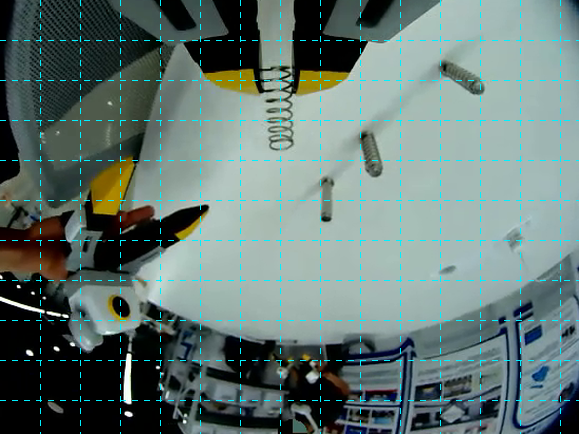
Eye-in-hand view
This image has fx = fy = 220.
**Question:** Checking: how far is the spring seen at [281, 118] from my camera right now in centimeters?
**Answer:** 20.9

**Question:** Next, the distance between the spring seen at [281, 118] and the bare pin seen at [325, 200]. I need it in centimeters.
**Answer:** 9.8

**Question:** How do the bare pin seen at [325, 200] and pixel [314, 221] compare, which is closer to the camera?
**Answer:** bare pin seen at [325, 200]

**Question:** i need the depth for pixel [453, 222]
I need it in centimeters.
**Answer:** 28.5

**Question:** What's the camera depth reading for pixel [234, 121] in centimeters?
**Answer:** 22.1

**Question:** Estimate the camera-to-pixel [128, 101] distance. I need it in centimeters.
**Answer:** 20.3

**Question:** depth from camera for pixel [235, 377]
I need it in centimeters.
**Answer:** 208.4

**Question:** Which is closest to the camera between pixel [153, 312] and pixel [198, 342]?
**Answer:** pixel [198, 342]

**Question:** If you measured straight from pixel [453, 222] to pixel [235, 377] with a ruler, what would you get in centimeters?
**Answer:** 275.0

